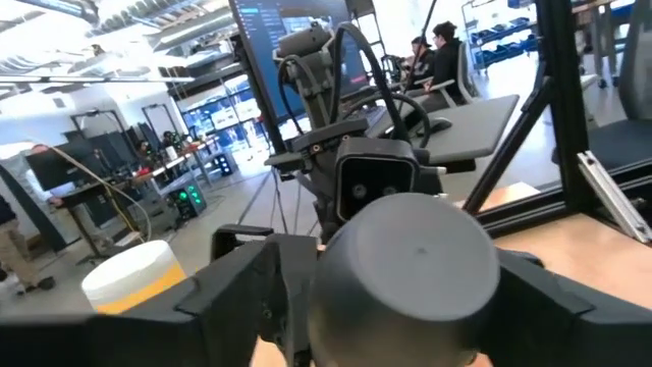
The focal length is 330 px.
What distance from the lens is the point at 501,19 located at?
3892 mm

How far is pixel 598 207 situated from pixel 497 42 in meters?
4.069

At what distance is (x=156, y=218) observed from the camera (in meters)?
4.614

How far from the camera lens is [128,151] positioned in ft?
15.171

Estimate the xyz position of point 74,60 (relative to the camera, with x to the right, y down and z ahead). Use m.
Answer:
(-3.861, -1.920, 4.959)

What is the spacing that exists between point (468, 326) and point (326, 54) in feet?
1.129

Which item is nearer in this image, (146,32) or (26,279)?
(26,279)

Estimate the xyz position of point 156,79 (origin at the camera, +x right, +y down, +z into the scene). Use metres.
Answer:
(-2.747, -1.719, 5.215)

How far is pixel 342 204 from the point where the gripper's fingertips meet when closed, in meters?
0.090

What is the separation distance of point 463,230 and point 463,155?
0.834 m

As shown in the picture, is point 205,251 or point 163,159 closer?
point 205,251

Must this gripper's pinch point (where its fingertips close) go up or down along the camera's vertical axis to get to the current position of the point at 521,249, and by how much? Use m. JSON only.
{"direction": "down", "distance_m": 0.080}

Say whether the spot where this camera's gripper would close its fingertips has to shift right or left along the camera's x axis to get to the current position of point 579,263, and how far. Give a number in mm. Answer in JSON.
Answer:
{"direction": "right", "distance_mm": 335}

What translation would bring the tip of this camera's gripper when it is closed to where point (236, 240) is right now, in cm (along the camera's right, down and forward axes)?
(-6.4, 1.2, 8.4)

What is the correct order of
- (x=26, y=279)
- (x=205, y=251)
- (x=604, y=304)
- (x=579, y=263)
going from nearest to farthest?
(x=604, y=304)
(x=579, y=263)
(x=205, y=251)
(x=26, y=279)

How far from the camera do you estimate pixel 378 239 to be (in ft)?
0.249

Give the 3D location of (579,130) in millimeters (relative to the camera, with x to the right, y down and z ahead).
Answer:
(399, -89, 521)

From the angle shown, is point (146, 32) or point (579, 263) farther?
point (146, 32)

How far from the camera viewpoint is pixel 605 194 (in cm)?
49.2

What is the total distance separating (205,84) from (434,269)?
6.038 m

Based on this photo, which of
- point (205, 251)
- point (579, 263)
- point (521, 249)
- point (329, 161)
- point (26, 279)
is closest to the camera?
point (329, 161)

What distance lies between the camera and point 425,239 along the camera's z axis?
76mm

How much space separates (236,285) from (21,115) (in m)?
6.269

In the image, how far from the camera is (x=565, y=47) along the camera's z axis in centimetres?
48.1

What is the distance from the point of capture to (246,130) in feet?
18.421

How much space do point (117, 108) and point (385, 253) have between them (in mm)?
6124

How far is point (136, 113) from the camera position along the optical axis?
518.5 centimetres
